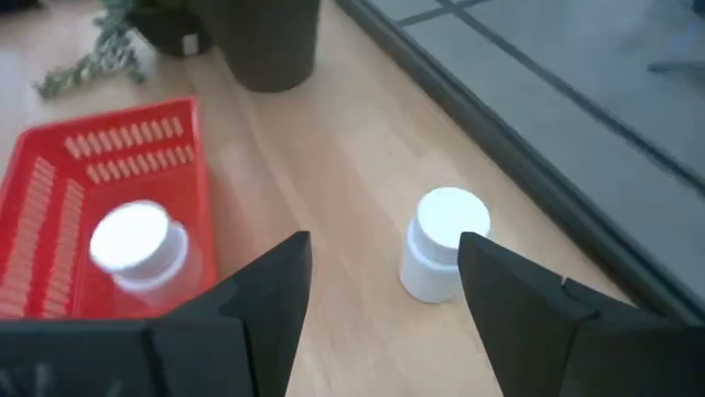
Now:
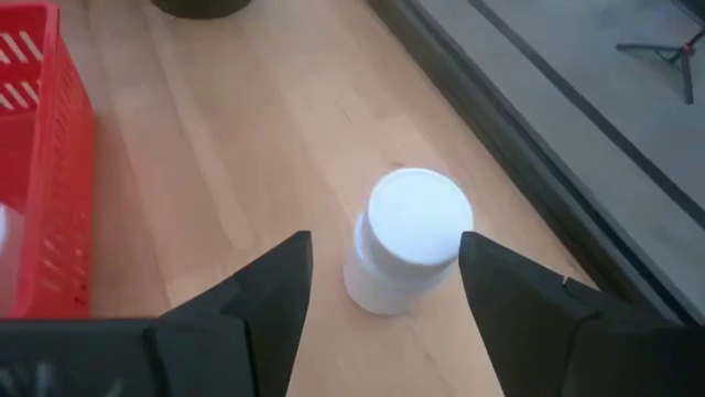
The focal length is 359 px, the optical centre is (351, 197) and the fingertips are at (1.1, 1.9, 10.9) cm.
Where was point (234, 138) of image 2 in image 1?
[307, 177]
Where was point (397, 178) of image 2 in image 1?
[436, 195]
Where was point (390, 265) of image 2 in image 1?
[437, 256]
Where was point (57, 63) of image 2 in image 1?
[198, 134]
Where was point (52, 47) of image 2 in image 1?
[196, 125]
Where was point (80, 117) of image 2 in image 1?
[203, 167]
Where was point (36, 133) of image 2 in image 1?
[198, 180]
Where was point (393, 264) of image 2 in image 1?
[440, 254]
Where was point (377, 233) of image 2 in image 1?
[426, 232]
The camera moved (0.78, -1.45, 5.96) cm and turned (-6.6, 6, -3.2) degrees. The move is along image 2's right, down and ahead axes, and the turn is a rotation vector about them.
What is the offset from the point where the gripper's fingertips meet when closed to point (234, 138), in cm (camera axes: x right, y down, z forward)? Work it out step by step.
In image 1: (307, 177)
Lens distortion: small
Corrected for the turn = (307, 177) rotated by (6.6, -6, 3.2) degrees = (270, 131)
Disparity in x = 270 - 234 = 36 px
Pixels from centre = 270 - 351 = -81 px
Depth = (focal length * move right - pixels from centre * move ahead) / disparity = (359 * 0.78 - (-81) * 5.96) / 36 = (280.02 - (-482.76)) / 36 = 762.78 / 36 = 21.2 cm
Right of the camera = (x - centre x) * depth / focal length = (234 - 351) * 21.2 / 359 = -6.9 cm
Down from the camera = (y - centre y) * depth / focal length = (138 - 197) * 21.2 / 359 = -3.5 cm
Offset = (right, down, depth) - fingertips = (-6.9, -3.5, 21.2) - (1.1, 1.9, 10.9) = (-8.0, -5.4, 10.3) cm
Between the fingers? no
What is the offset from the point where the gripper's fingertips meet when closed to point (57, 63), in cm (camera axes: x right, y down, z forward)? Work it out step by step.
In image 1: (198, 134)
Lens distortion: small
Corrected for the turn = (198, 134) rotated by (6.6, -6, 3.2) degrees = (151, 75)
Disparity in x = 151 - 57 = 94 px
Pixels from centre = 151 - 351 = -200 px
Depth = (focal length * move right - pixels from centre * move ahead) / disparity = (359 * 0.78 - (-200) * 5.96) / 94 = (280.02 - (-1192)) / 94 = 1472.02 / 94 = 15.7 cm
Right of the camera ≈ -13.1 cm
Down from the camera ≈ -5.9 cm
Offset = (right, down, depth) - fingertips = (-13.1, -5.9, 15.7) - (1.1, 1.9, 10.9) = (-14.2, -7.8, 4.8) cm
Between the fingers? no
